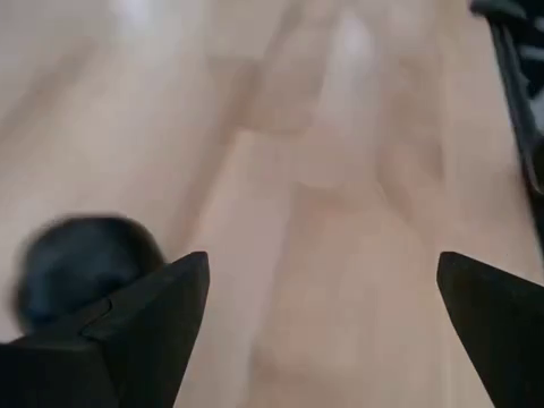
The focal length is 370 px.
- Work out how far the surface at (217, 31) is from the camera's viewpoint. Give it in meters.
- 0.312m
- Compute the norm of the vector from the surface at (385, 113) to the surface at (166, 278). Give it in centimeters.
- 22.9cm
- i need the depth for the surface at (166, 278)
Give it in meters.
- 0.087m
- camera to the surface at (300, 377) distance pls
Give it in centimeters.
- 16.1cm
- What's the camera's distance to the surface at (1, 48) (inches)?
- 10.9in
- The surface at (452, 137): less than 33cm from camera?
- yes
